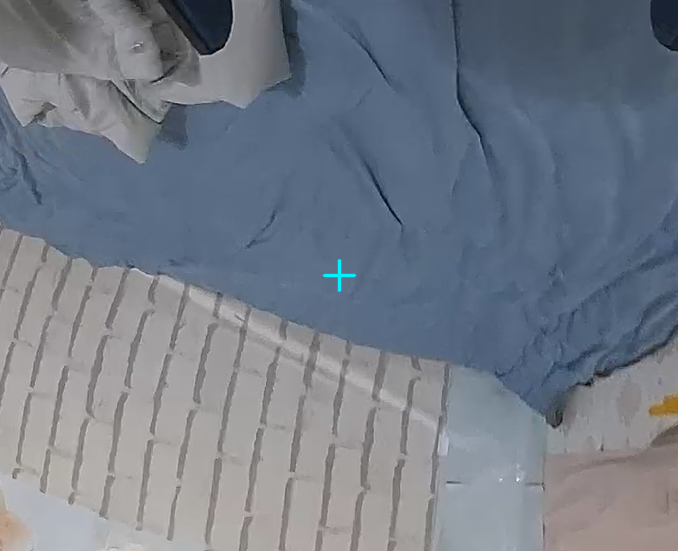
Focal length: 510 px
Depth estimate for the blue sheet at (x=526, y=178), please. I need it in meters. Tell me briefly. Around 0.53m.
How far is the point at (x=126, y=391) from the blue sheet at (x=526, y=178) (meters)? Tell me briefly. Straight line: 1.17m.
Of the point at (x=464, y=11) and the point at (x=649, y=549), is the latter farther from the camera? yes
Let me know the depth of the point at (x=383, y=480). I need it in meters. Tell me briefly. Depth: 1.26m.
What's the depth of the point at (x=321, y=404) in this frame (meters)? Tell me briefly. About 1.33m from the camera.
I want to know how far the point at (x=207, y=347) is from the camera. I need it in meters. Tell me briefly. It's 1.36m away.
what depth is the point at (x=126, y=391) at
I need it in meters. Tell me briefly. I'd estimate 1.30m.
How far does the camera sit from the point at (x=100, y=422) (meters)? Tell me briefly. Its depth is about 1.26m.
